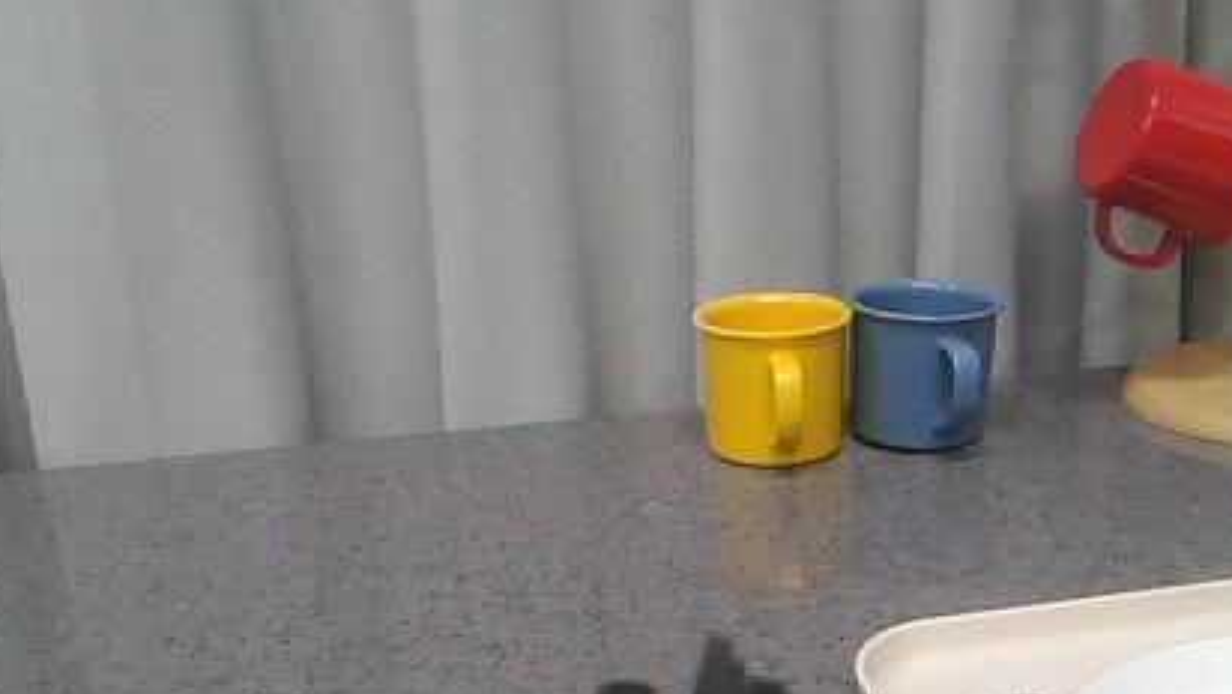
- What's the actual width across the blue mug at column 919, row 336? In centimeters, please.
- ~6.7 cm.
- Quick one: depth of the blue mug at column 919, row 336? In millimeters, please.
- ~680 mm.
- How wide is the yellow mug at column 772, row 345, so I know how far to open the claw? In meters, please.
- ~0.065 m.
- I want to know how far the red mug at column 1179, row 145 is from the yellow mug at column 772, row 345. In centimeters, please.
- ~20.2 cm.
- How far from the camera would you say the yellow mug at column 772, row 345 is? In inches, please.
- ~26.2 in.
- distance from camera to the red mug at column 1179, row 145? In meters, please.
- ~0.659 m.
